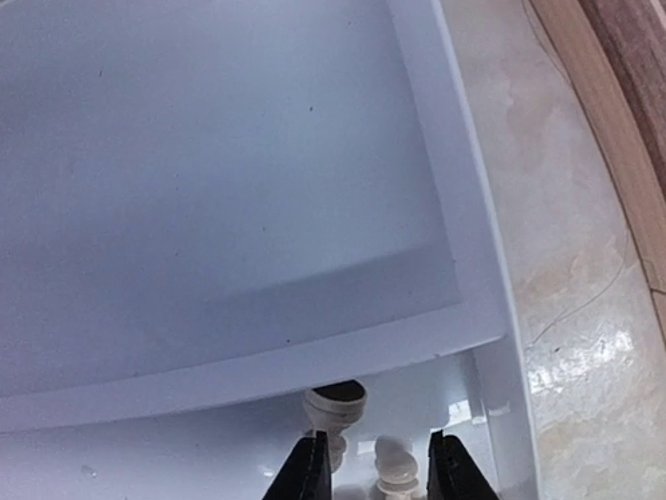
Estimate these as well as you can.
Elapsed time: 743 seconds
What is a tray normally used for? A tray is normally used for holding or carrying things.
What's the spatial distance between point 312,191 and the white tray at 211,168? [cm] 2.8cm.
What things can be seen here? Pale tray compartments, cream pieces, dark gripper tips, marbled surface, wooden strip
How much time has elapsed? 743 seconds have elapsed.
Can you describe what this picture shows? A robot's dark gripper tips reach toward small cream chess-like pieces in a pale compartment beside a larger, mostly bare one, on a glossy marbled surface.
